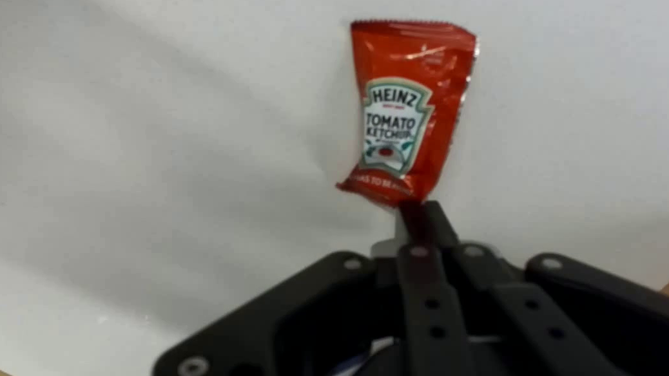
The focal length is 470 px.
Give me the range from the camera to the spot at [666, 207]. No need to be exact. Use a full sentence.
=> The range from the camera to the spot at [666, 207] is 187 millimeters.
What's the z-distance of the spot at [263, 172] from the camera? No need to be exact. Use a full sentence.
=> The photo places the spot at [263, 172] at a depth of 178 millimeters.
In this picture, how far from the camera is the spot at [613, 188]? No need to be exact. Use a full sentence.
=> The spot at [613, 188] lies at roughly 184 millimeters from the camera.
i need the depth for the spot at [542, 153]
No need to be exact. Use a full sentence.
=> The camera depth at the spot at [542, 153] is 177 millimeters.
